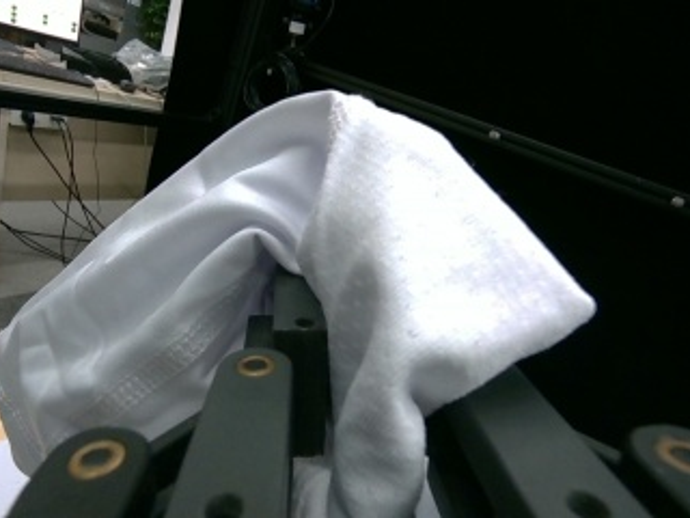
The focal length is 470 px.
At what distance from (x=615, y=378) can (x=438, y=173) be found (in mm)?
1157

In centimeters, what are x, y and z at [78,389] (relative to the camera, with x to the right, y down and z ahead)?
(-6.3, 3.1, 10.4)

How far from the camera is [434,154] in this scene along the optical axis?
0.09m

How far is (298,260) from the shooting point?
0.307ft

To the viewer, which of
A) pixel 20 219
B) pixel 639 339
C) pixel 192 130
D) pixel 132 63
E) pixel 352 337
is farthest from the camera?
pixel 20 219

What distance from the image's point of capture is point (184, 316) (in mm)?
96

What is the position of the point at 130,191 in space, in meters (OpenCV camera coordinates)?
(-0.832, -0.264, 1.740)

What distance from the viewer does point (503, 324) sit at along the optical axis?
7.1 centimetres

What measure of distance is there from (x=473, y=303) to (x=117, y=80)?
1942 millimetres

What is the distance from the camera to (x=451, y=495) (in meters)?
0.07

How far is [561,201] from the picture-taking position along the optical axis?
105.3 centimetres

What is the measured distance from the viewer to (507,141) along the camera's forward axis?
1.06m

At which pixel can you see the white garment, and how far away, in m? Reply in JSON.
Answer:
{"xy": [361, 292], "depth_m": 0.079}

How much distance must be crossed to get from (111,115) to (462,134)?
84.8 cm

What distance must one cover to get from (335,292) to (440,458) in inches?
1.25

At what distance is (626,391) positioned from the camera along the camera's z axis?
1051mm

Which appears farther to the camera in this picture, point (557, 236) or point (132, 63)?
point (132, 63)

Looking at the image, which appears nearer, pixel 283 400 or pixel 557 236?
pixel 283 400
